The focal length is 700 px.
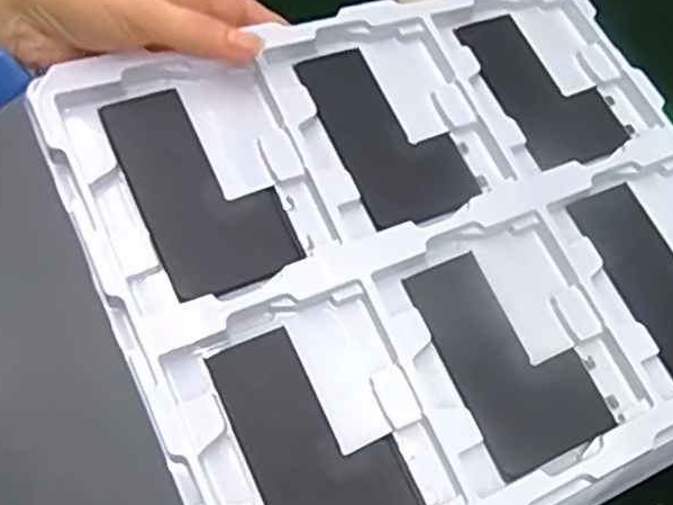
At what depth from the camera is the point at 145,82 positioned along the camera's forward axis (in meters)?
0.36

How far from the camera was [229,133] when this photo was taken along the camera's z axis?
0.36 meters

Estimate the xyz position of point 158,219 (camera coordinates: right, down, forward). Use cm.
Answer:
(-8.0, -1.4, 34.0)

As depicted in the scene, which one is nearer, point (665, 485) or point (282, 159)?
point (282, 159)

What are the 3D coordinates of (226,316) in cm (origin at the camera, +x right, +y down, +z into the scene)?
(-4.8, 2.9, 32.0)

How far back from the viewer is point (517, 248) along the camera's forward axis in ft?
1.16

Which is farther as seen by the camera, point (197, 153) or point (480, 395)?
point (197, 153)

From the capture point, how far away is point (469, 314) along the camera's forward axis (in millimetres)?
336

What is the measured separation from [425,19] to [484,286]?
0.536ft

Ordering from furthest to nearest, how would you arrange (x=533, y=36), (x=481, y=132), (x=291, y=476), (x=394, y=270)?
1. (x=533, y=36)
2. (x=481, y=132)
3. (x=394, y=270)
4. (x=291, y=476)

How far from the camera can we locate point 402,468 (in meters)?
0.30

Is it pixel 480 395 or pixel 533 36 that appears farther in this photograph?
pixel 533 36

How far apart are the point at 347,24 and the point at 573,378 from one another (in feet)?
0.74

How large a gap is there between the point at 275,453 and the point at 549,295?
15.4cm

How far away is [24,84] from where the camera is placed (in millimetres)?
353

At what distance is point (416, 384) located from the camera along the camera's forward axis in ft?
1.03

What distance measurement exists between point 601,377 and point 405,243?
0.12 m

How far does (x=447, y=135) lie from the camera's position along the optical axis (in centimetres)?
38.2

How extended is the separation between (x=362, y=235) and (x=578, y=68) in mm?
179

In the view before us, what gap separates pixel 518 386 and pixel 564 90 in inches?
7.17

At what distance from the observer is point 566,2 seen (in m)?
0.44

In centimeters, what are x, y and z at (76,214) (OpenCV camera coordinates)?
(-11.1, -1.5, 32.4)

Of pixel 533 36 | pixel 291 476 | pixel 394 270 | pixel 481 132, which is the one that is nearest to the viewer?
pixel 291 476
